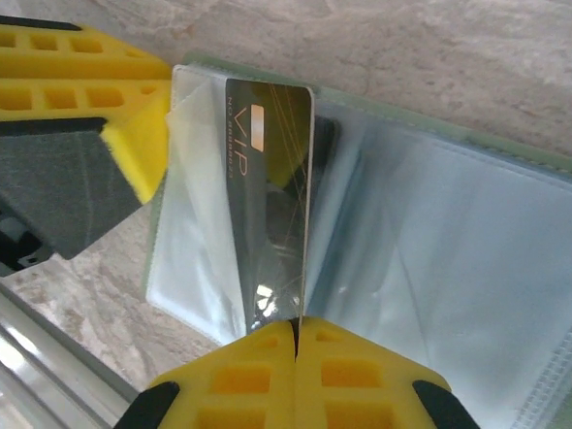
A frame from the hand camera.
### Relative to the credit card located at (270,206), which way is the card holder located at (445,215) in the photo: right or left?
Right

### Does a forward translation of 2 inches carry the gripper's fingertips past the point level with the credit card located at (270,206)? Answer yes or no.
Yes

